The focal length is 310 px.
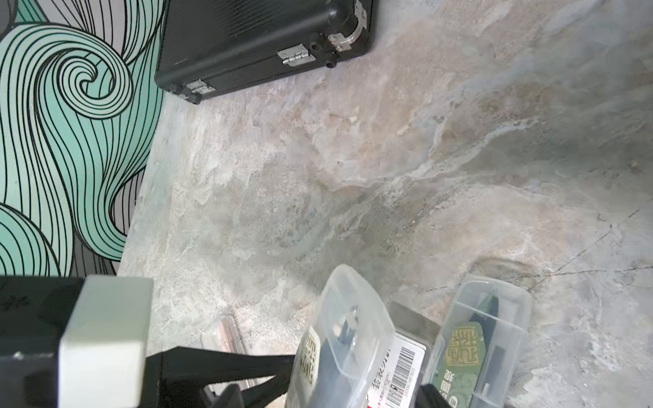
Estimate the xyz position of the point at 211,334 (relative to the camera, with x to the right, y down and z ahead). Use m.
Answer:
(-0.128, 0.137, 0.335)

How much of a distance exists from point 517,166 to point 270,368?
0.205 metres

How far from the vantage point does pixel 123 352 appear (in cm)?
8.6

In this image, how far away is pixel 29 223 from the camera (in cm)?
47.0

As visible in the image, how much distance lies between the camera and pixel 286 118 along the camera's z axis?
35.4 cm

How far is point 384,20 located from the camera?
30.4 centimetres

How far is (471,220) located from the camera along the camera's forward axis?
22.7 centimetres

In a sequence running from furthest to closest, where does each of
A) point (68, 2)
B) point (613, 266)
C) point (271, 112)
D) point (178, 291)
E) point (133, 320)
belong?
point (68, 2) > point (178, 291) > point (271, 112) > point (613, 266) > point (133, 320)

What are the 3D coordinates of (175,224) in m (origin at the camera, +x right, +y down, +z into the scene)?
(-0.217, 0.029, 0.441)

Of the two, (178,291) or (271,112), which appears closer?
(271,112)

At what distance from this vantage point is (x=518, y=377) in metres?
0.195

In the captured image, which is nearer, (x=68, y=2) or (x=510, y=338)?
(x=510, y=338)

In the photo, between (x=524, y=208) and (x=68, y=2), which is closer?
(x=524, y=208)

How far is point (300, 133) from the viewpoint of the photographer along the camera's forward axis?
0.337 metres

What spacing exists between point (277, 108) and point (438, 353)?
0.940 feet

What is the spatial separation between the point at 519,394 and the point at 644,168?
0.477 ft

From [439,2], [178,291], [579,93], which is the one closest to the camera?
[579,93]

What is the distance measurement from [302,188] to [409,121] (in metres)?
0.119

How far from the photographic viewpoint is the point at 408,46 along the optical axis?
283 millimetres

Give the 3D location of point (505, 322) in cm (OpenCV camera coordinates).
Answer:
(10.7, 6.6, 18.3)

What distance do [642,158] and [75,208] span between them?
688mm

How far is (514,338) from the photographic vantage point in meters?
0.184

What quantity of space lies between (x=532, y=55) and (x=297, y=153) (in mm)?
211
